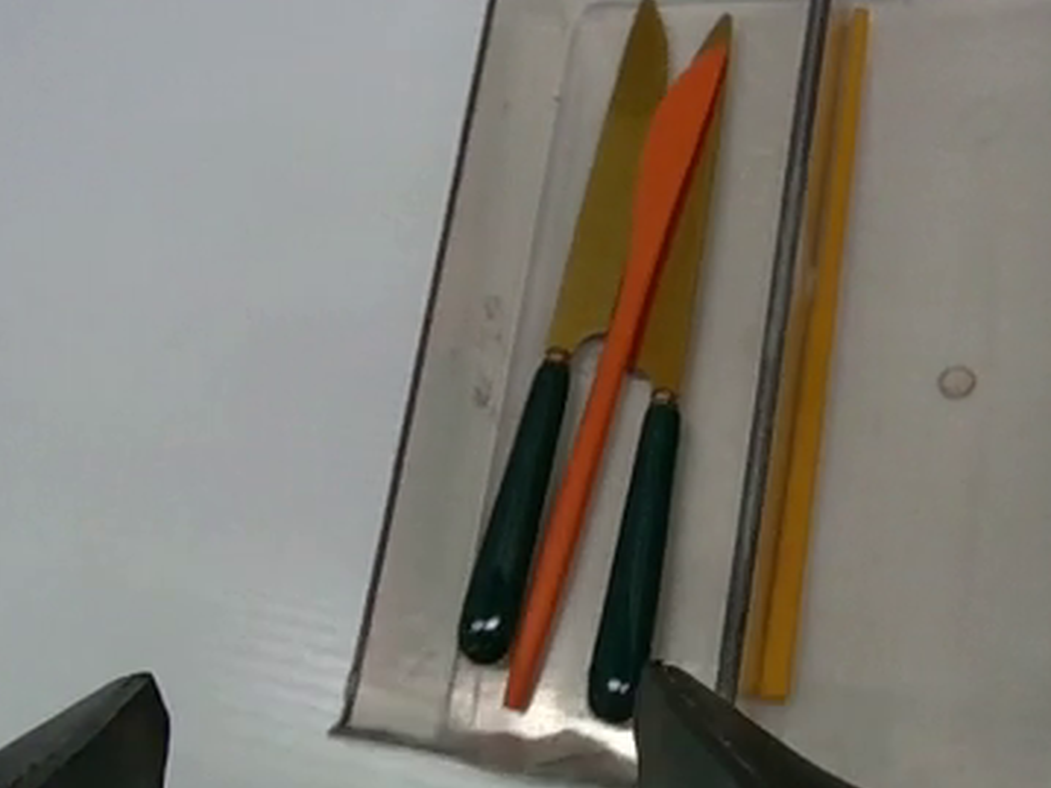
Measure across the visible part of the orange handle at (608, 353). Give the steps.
Physical span ~ 18.2 cm
Opposite edges: (506, 685), (701, 56)
Span in pixels = sqrt((701 - 506)**2 + (685 - 56)**2) = 659 px
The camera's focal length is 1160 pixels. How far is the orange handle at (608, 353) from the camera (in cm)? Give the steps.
Distance from the camera = focal length * physical span / span in pixels = 1160 * 18.2 / 659 = 32.0 cm
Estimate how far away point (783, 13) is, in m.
0.322
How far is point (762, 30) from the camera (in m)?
0.322
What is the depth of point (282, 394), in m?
0.345
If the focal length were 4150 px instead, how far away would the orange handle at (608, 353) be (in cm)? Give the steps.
Distance from the camera = focal length * physical span / span in pixels = 4150 * 18.2 / 659 = 114.6 cm
